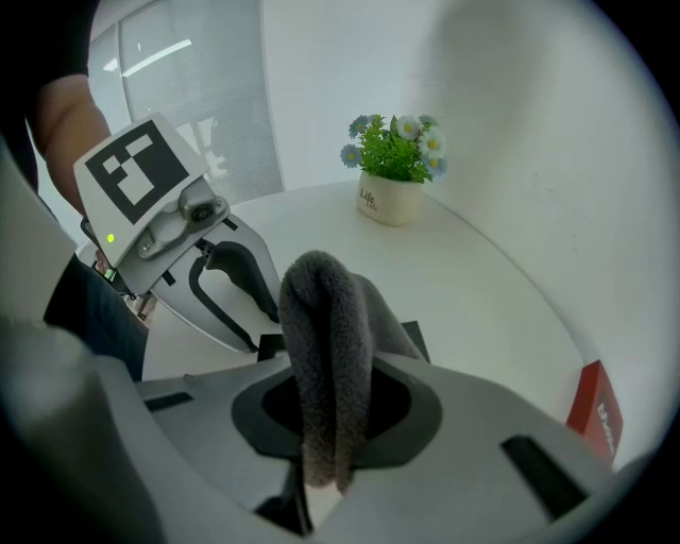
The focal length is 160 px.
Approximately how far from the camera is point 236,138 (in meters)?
0.86

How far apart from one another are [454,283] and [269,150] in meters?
1.46

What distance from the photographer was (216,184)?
1.03 meters

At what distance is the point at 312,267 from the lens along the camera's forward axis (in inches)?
2.65

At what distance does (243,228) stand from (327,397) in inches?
5.99

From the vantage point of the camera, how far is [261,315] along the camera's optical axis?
166mm

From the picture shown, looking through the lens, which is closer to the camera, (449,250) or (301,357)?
(301,357)

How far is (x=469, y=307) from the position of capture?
0.541 feet

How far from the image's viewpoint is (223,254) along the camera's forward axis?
5.15 inches

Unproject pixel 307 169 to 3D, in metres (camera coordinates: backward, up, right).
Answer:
(-1.069, 0.743, -0.248)

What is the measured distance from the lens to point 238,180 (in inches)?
42.84

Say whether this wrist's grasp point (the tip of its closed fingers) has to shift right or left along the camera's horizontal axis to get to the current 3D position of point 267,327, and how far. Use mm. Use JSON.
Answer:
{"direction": "left", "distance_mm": 72}

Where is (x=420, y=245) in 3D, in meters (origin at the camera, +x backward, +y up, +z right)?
(-0.238, 0.037, 0.126)

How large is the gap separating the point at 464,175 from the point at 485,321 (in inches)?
11.46

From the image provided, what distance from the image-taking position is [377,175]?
9.21 inches

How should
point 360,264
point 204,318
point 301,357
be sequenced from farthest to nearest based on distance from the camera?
point 360,264 → point 204,318 → point 301,357

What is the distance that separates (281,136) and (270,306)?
134.8cm

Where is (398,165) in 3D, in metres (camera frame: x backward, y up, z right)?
(-0.213, 0.160, 0.089)

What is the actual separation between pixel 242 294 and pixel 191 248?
9.6 cm

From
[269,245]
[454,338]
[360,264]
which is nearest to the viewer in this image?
[454,338]

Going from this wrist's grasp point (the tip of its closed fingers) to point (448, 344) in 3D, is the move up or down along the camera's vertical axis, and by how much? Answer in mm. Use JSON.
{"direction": "down", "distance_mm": 26}

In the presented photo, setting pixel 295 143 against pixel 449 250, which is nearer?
pixel 449 250

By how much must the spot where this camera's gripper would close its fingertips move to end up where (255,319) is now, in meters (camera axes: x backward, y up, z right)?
(-0.056, -0.003, -0.089)

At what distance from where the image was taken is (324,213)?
0.30 meters

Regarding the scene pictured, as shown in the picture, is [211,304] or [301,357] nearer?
[301,357]

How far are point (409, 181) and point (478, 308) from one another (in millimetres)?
210

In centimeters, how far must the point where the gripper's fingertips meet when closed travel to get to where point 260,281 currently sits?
9.0
